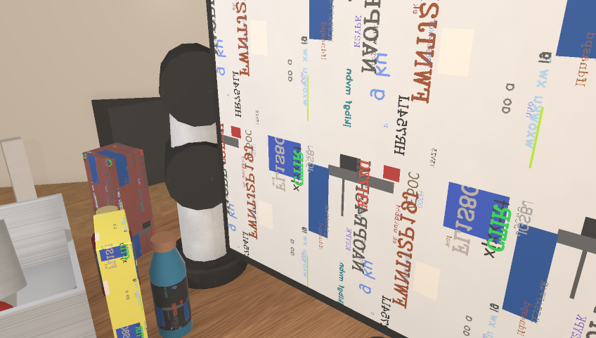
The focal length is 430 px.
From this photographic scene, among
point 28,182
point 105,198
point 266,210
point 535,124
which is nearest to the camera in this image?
point 535,124

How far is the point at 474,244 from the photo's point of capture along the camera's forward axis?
1.139 feet

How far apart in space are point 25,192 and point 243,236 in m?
2.488

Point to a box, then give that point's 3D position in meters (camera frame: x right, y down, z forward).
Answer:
(119, 274), at (-0.196, 0.116, 0.471)

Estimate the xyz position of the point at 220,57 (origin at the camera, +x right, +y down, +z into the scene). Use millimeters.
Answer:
(-86, -124, 476)

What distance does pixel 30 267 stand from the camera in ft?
2.369

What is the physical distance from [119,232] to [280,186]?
189 mm

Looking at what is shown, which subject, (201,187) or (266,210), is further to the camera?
(201,187)

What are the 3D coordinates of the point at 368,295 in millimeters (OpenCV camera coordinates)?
(72, 129, 438)

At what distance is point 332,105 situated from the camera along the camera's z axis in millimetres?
397

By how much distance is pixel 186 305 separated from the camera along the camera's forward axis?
56.9 cm

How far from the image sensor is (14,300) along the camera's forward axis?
0.643 meters

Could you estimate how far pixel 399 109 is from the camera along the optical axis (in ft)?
1.163

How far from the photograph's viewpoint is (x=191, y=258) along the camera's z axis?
0.682m

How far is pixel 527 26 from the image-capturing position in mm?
279

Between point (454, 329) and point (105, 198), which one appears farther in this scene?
point (105, 198)

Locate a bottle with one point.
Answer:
[169,287]

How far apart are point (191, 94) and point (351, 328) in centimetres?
38.2
